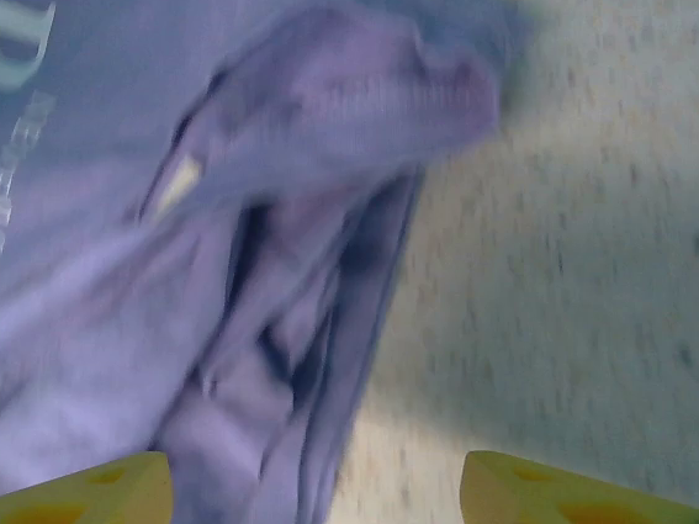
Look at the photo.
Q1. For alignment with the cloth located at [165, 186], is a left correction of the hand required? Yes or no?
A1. Yes.

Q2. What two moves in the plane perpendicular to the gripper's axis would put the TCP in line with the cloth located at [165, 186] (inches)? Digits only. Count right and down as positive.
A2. -1.7, -1.6

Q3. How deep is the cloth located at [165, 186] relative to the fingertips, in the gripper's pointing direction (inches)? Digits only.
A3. 2.7

